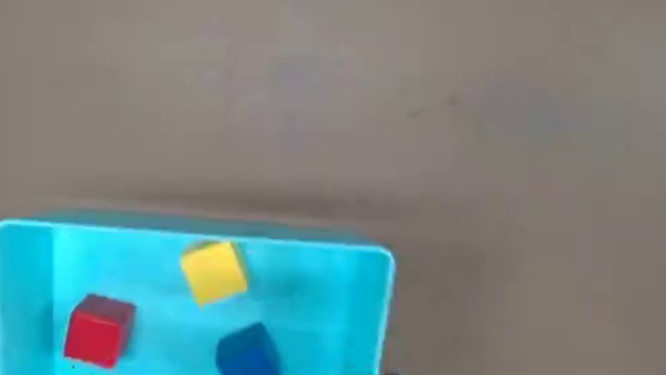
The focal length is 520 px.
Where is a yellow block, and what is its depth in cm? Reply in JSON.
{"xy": [212, 267], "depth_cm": 46.4}
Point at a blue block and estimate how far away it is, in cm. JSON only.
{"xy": [248, 359], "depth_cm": 48.3}
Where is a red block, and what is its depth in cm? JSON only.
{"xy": [101, 321], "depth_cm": 47.6}
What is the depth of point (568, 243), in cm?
52.5
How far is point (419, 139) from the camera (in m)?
0.500
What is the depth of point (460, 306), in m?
0.535
